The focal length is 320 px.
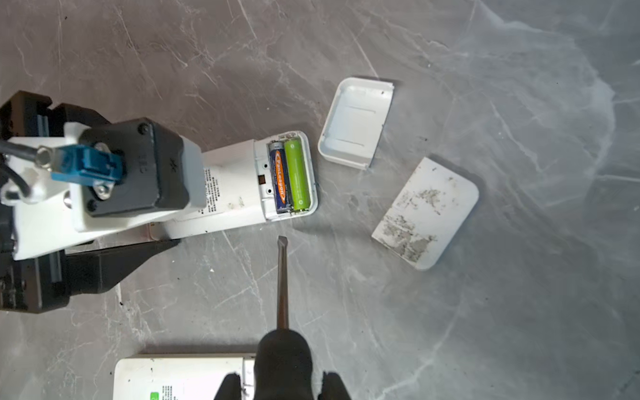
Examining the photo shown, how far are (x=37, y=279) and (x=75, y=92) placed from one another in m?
0.261

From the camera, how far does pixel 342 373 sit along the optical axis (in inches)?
7.52

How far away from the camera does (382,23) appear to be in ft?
0.789

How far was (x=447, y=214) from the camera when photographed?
0.619ft

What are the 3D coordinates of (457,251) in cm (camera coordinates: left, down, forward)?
(-7.6, 2.7, 19.3)

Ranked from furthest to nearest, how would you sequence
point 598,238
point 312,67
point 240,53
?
point 240,53, point 312,67, point 598,238

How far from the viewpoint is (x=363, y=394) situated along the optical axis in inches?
7.31

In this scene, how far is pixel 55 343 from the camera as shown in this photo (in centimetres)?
24.7

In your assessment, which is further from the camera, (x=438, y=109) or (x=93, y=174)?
(x=438, y=109)

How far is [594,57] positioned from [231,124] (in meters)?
0.230

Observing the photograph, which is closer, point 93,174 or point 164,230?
point 93,174

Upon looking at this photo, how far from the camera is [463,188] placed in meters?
0.190

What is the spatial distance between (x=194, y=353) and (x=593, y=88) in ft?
0.936

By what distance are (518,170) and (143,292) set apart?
266mm

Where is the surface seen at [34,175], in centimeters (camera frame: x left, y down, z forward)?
(10.7, -0.9, 10.8)

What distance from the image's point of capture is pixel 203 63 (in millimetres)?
277

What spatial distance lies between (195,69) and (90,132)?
0.626ft

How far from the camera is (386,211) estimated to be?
8.16 inches

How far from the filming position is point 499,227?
0.626 feet

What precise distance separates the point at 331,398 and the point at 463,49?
8.47 inches

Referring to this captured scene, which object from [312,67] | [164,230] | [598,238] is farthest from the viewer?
[312,67]

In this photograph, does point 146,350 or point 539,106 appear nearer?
point 539,106

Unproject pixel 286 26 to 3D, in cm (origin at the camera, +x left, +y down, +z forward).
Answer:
(2.9, -13.1, 26.2)
